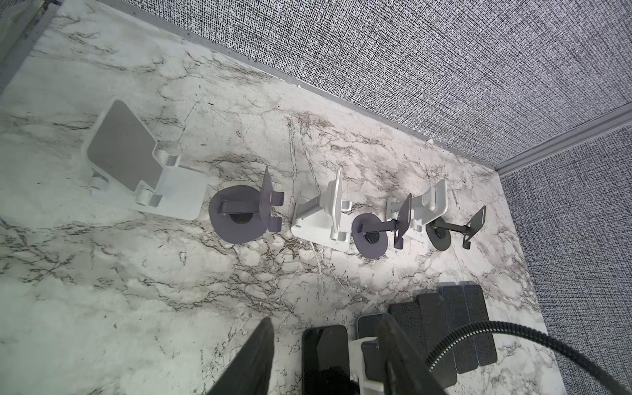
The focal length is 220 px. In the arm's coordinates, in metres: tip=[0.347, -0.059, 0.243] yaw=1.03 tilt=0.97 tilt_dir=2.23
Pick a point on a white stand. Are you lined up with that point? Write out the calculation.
White stand: at (321, 223)
Where the gripper would land if it went straight down: (238, 314)
Gap right in the image ≈ 0.115 m
Gap up in the image ≈ 0.131 m
Image right, in the arm's axes = (cos(yaw), sin(yaw)) = (cos(1.03), sin(1.03)) = (0.515, 0.857)
Image up, in the arm's axes = (-sin(yaw), cos(yaw)) = (-0.857, 0.515)
Move = gap right × image right + gap up × image up = 0.115 × (0.515, 0.857) + 0.131 × (-0.857, 0.515) = (-0.053, 0.166) m
New position = tip + move = (0.347, -0.059) + (-0.053, 0.166) = (0.294, 0.107) m
Length of the move = √((-0.053)² + 0.166²) = 0.174 m
Lined up (within 0.02 m)? 0.174 ≥ 0.02, so no
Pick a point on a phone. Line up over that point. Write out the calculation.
Phone: at (326, 340)
Where the gripper would land if it went straight down: (238, 314)
Gap right in the image ≈ 0.125 m
Gap up in the image ≈ -0.035 m
Image right, in the arm's axes = (cos(yaw), sin(yaw)) = (cos(1.03), sin(1.03)) = (0.515, 0.857)
Image up, in the arm's axes = (-sin(yaw), cos(yaw)) = (-0.857, 0.515)
Move = gap right × image right + gap up × image up = 0.125 × (0.515, 0.857) + (-0.035) × (-0.857, 0.515) = (0.094, 0.089) m
New position = tip + move = (0.347, -0.059) + (0.094, 0.089) = (0.441, 0.030) m
Length of the move = √(0.094² + 0.089²) = 0.129 m
Lined up before moving (within 0.02 m)? 0.129 ≥ 0.02, so no
